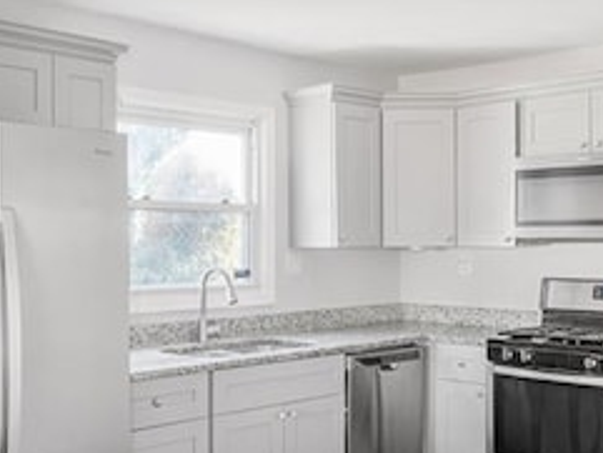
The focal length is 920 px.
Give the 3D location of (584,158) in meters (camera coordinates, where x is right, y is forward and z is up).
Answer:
(1.36, 4.60, 0.32)

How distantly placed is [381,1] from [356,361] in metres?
1.65

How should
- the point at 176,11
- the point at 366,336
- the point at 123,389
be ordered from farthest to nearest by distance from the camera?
the point at 366,336
the point at 176,11
the point at 123,389

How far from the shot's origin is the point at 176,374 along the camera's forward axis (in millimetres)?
3562

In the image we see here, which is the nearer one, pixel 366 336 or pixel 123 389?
pixel 123 389

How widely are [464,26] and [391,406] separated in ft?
6.13

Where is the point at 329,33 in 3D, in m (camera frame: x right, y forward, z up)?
(0.12, 4.54, 0.93)

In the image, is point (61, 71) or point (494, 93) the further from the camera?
point (494, 93)

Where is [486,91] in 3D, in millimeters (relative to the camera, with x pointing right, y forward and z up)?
(967, 5005, 706)

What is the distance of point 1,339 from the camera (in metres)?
2.74

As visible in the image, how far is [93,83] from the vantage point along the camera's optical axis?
12.0ft

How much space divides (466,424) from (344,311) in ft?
3.26

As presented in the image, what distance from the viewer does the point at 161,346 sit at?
4.19 meters

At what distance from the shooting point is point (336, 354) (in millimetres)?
4311

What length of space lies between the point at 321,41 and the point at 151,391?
2.10 m

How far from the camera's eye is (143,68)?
4.27 metres

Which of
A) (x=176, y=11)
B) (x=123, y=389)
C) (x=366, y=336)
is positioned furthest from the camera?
(x=366, y=336)

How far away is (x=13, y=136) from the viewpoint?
9.42ft

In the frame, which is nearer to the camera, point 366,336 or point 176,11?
point 176,11

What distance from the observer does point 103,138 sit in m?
3.11

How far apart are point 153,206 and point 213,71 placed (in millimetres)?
793

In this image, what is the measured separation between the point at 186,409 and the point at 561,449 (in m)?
1.80

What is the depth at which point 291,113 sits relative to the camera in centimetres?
504
